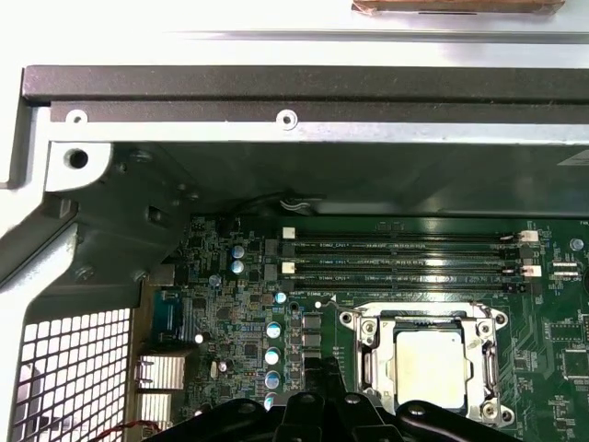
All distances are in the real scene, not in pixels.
Now find how far point (x=226, y=20) is from point (x=352, y=181). A rough figure will do. Tell me briefly.
roughly 19 cm
Which has the larger depth value, point (x=571, y=100) or point (x=352, y=181)? Answer in a sentence.
Point (x=352, y=181) sits farther back.
Compute the depth of point (x=162, y=428) in camera coordinates. A rough figure will do. Tell me briefly.
19 cm, roughly.
